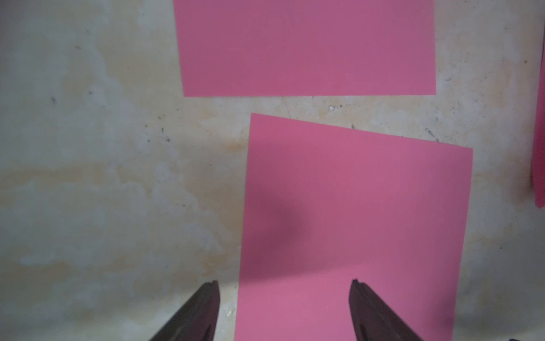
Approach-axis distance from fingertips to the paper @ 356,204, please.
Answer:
5.5 cm
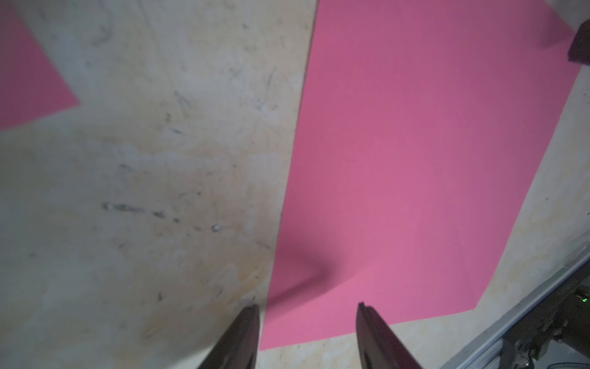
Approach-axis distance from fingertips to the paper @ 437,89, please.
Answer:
4.4 cm
